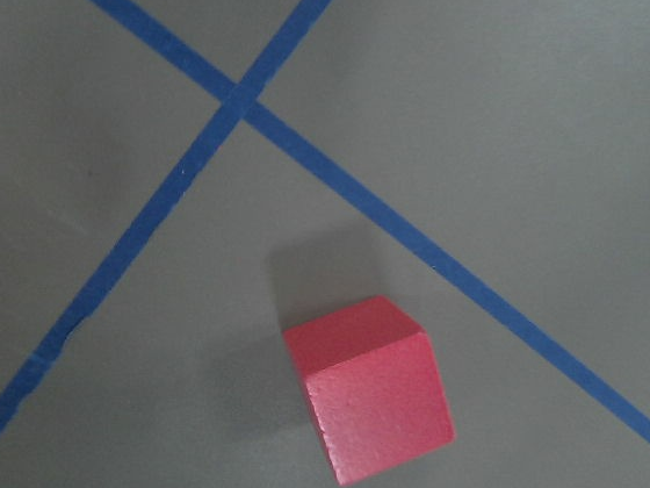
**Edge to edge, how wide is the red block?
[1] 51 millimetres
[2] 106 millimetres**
[1] 51 millimetres

